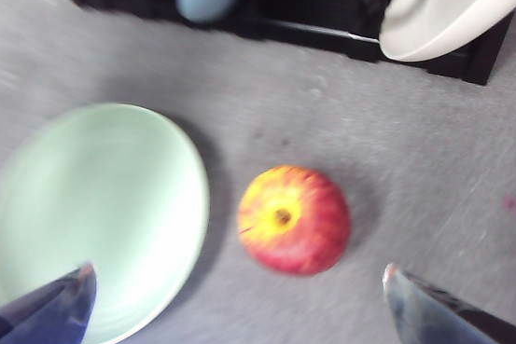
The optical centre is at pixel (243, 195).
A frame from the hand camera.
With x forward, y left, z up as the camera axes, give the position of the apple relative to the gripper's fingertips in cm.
(11.5, -3.0, 1.2)
